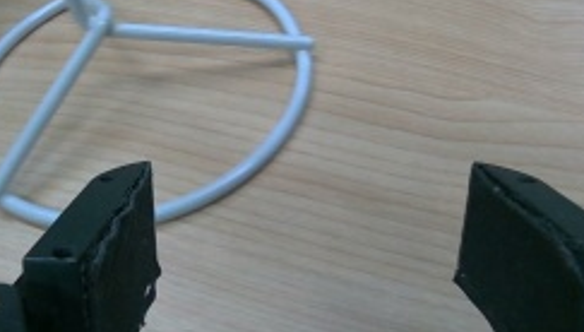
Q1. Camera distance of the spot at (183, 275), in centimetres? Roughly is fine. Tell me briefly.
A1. The spot at (183, 275) appears at a camera distance of 15cm.

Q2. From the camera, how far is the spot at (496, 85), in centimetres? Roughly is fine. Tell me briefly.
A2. In camera coordinates, the spot at (496, 85) has a depth of 19cm.

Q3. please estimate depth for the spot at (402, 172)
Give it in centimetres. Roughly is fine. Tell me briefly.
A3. The spot at (402, 172) lies at roughly 17cm from the camera.

